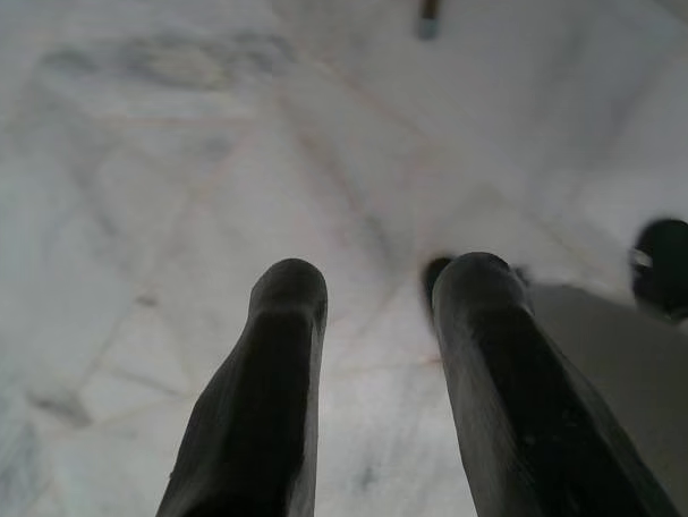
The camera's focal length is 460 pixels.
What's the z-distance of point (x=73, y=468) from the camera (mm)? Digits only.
698
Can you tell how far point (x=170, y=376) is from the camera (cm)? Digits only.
65.5
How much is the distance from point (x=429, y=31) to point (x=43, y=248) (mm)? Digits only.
602
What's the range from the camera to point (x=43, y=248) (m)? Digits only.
0.667
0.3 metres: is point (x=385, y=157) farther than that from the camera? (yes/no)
Yes.
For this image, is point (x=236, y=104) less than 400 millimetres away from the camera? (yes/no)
No.
